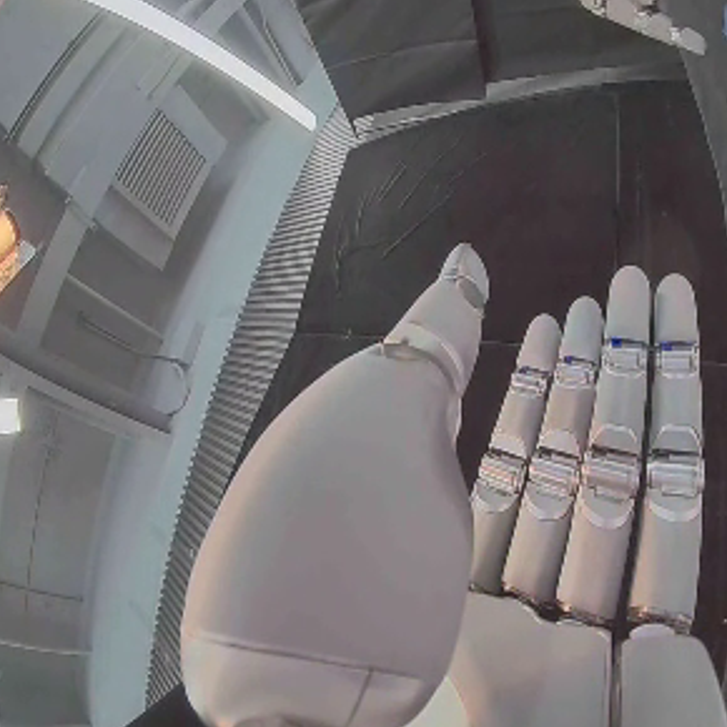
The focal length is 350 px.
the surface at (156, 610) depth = 61.2 inches.
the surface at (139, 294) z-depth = 77.1 inches.
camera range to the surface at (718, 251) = 17.4 inches.
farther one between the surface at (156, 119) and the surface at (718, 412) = The surface at (156, 119).
